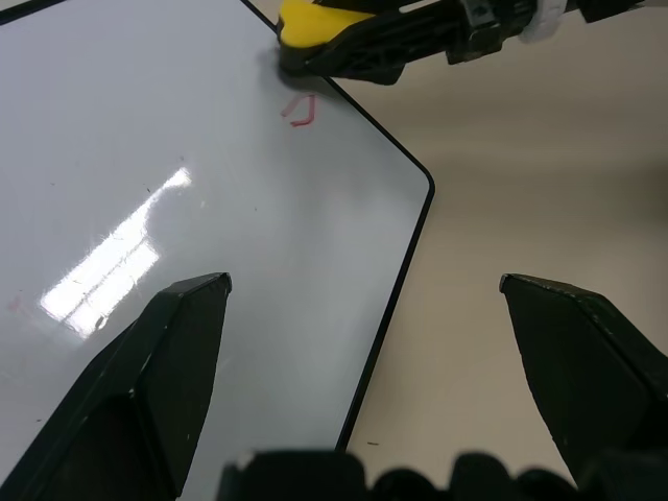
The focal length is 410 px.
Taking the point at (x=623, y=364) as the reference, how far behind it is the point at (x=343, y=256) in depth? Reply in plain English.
My estimate is 14.8 centimeters.
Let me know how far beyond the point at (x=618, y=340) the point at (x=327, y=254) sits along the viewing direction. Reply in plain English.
It's 14.0 centimeters farther away.
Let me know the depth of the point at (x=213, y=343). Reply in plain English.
The point at (x=213, y=343) sits about 9.2 centimeters away.
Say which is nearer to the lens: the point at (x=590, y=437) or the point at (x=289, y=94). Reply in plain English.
The point at (x=590, y=437) is closer.
